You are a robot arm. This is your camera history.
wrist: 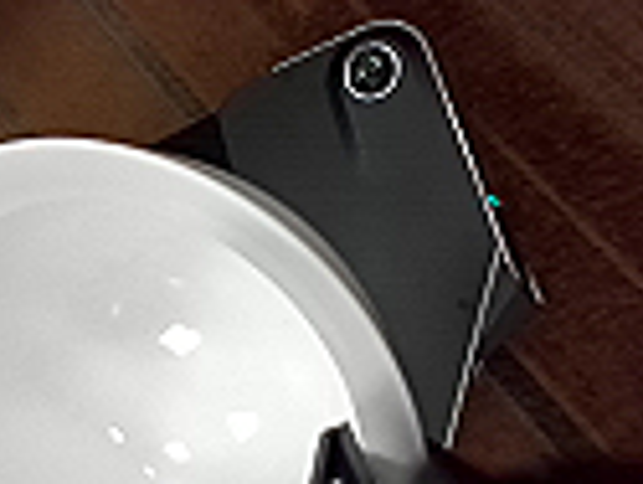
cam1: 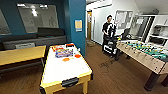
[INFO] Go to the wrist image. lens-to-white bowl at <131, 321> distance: 15.6cm
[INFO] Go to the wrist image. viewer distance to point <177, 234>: 14.2cm
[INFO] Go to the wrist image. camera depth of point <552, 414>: 67.3cm
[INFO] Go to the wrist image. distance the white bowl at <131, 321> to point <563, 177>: 64.8cm
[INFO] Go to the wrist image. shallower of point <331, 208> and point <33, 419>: Point <33, 419>
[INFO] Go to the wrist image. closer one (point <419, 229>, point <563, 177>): Point <419, 229>
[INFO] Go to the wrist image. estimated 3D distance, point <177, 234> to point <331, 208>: 32.9cm
